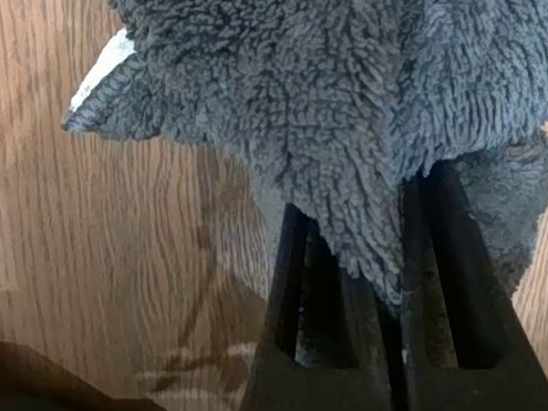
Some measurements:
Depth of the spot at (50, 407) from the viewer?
581mm
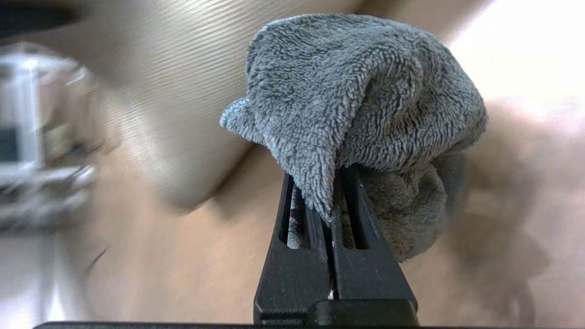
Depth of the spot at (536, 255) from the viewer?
212mm
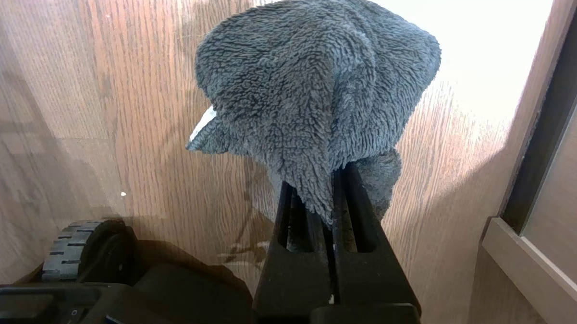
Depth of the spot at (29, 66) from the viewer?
449mm
